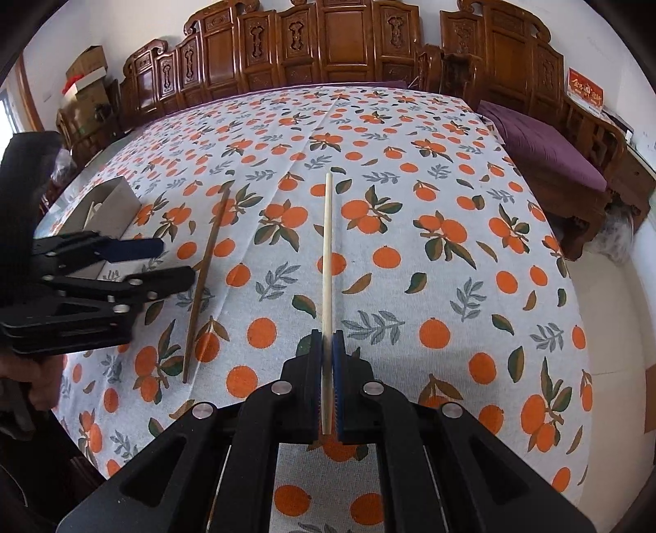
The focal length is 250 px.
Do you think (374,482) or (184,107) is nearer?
(374,482)

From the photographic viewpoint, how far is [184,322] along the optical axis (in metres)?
0.169

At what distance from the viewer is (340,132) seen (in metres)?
0.323

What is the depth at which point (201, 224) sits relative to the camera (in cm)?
23.3

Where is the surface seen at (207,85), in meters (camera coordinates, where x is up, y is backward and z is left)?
(1.132, -1.049, 0.705)

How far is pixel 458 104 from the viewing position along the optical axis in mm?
420

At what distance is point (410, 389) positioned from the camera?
0.130 m

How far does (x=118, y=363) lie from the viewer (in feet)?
0.490

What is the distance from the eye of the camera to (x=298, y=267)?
188mm

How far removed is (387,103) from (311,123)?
0.181 m

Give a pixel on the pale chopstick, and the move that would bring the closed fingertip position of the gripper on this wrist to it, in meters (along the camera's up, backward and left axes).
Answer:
(326, 246), offset (0.058, -0.052, 0.001)

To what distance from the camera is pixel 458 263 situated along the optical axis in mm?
177

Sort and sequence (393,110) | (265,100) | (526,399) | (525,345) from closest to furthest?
(526,399) < (525,345) < (393,110) < (265,100)

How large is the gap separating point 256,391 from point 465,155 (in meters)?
0.349

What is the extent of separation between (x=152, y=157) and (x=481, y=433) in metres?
0.616

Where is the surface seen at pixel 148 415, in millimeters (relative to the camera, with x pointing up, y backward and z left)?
(-99, -126, 128)

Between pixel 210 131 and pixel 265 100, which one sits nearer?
pixel 210 131

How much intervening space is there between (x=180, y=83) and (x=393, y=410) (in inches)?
73.22
